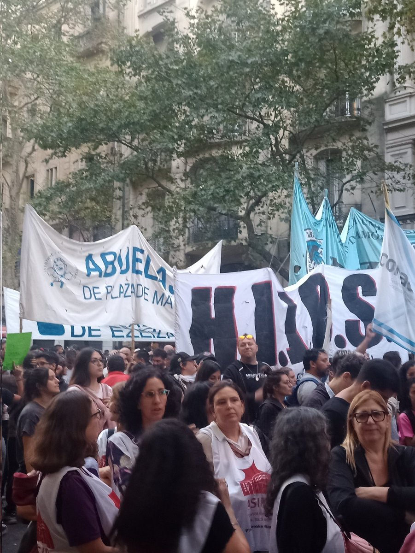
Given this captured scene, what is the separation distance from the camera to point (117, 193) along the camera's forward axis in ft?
60.4

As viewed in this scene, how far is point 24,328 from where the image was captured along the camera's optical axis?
11.2 meters

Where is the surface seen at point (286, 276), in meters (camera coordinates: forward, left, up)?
(16.97, -1.98, 0.01)

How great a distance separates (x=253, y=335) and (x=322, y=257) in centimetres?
280

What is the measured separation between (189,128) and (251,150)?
1.60 meters

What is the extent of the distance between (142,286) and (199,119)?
9003 mm

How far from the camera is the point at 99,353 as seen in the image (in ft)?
17.2

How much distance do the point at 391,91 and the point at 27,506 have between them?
53.6 ft

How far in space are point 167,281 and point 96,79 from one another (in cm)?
982

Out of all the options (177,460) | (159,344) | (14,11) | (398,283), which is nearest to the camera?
(177,460)

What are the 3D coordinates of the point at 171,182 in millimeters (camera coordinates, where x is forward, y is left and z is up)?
(17609, 942, 2439)

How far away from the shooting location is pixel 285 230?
58.7ft

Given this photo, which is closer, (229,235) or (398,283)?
(398,283)

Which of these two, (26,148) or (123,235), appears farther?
(26,148)

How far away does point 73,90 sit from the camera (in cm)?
1692

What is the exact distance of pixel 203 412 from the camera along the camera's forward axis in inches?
165

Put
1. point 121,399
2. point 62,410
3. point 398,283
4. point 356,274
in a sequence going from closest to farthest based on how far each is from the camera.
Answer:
point 62,410 < point 121,399 < point 398,283 < point 356,274

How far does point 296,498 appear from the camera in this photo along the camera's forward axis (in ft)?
8.50

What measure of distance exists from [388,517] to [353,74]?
14.6 meters

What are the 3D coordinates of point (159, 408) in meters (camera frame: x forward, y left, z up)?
(3.52, 0.25, -0.68)

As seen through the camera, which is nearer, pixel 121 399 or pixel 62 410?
pixel 62 410

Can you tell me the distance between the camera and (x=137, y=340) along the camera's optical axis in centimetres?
1214

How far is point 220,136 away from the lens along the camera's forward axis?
16625 millimetres
